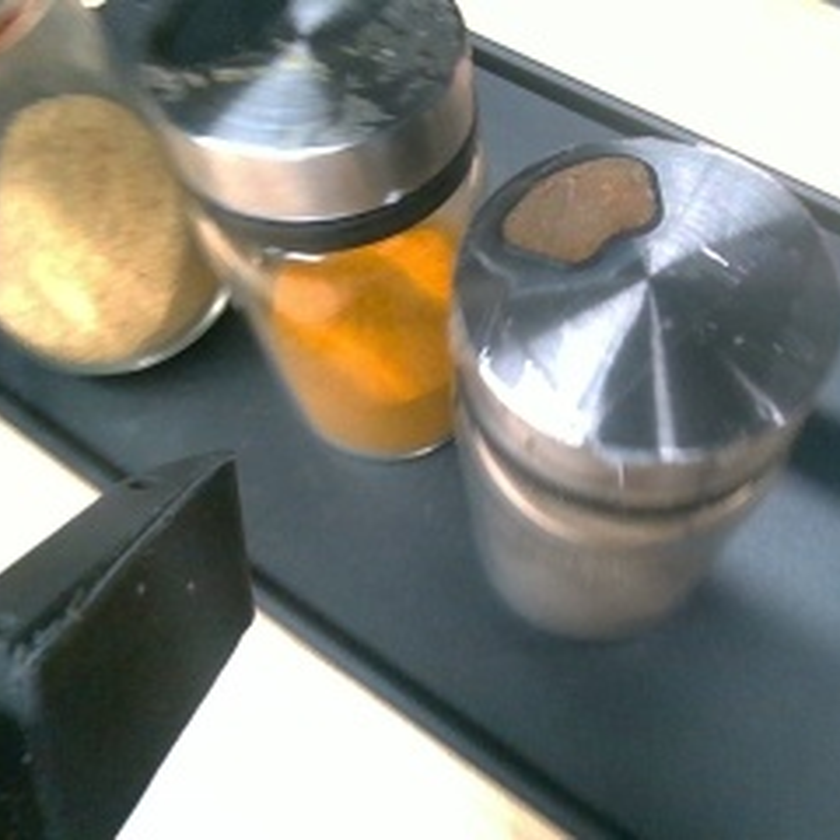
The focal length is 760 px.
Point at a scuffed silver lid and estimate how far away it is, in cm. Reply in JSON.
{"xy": [309, 92], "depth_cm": 12.6}
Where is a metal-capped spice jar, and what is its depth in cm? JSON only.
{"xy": [652, 306], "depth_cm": 10.7}
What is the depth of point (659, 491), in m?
0.107
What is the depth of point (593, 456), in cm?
10.1
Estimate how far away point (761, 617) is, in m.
0.205
